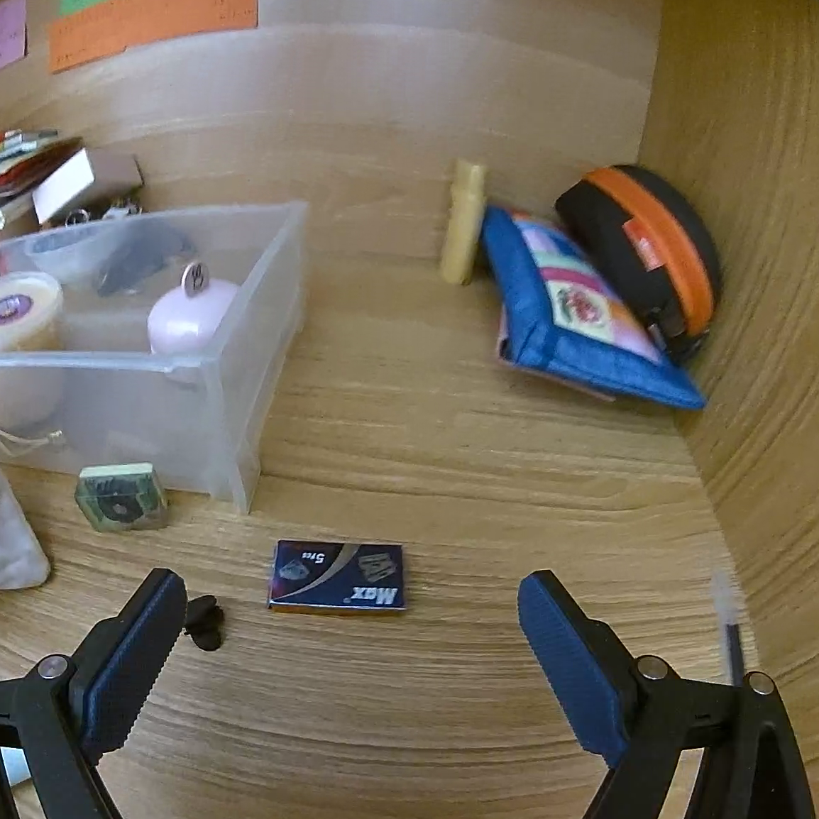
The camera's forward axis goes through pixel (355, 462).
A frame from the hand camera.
Roughly where is the blue pouch relative to the camera, in m? Use x right, y down, z forward for the axes and give x, y, z.
[0.111, -0.073, 0.193]
